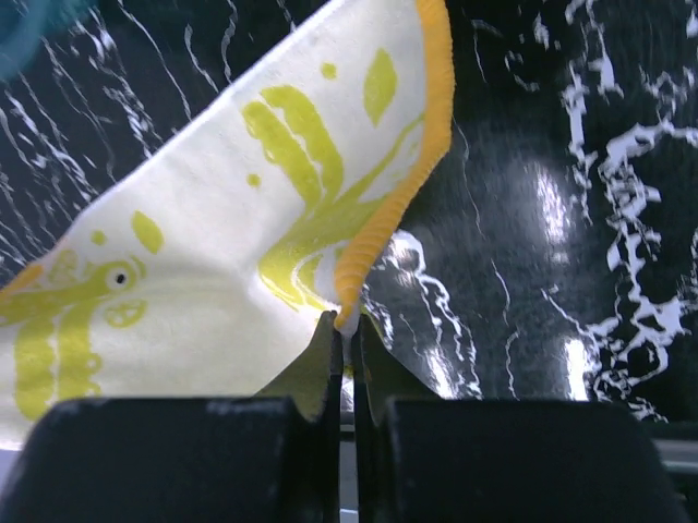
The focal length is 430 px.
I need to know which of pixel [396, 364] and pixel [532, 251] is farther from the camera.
pixel [532, 251]
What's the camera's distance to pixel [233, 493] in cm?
about 3.0 cm
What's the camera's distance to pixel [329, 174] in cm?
about 26.6 cm
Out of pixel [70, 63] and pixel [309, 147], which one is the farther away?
pixel [70, 63]
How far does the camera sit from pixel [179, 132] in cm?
about 31.3 cm
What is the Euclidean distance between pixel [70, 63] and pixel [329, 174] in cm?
about 22.3 cm
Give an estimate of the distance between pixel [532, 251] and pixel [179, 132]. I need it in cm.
about 26.2 cm
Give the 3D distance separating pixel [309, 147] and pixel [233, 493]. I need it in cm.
about 25.6 cm
